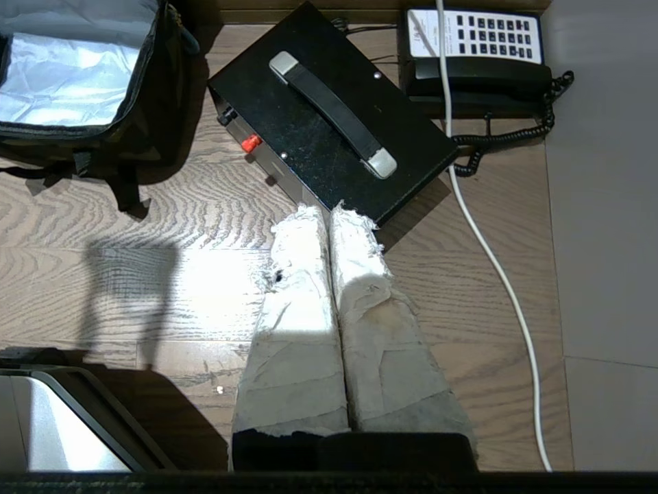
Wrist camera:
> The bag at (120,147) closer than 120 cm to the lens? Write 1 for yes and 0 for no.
1
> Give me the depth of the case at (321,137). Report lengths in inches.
20.9 in.
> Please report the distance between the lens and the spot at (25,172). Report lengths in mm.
605 mm.
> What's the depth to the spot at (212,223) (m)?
0.648 m.
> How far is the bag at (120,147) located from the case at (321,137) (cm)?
25.2 cm.
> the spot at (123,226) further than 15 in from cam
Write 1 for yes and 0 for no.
1
